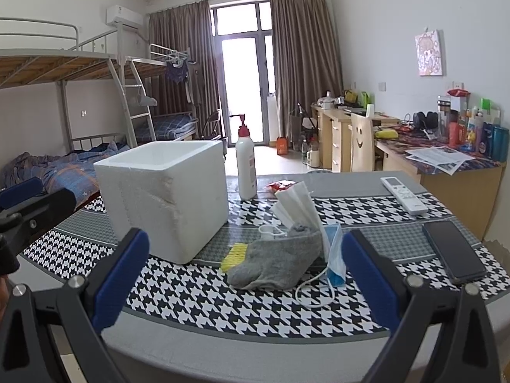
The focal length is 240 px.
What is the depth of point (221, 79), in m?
4.014
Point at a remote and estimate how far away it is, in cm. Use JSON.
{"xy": [403, 195], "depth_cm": 44.5}
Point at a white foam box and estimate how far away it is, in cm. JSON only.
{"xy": [166, 199], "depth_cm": 31.1}
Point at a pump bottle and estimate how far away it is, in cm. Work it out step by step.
Pixel: (246, 162)
Opposite edges: (242, 119), (248, 199)
Size in pixels = √((248 - 242)² + (199 - 119)²) = 80 px
True size ≈ 18.8 cm
Depth = focal length · true size / size in pixels = 240 · 18.8 / 80 = 56.4 cm
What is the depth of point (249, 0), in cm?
352.2
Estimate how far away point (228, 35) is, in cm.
382.6
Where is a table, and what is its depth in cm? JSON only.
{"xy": [283, 360], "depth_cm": 17.9}
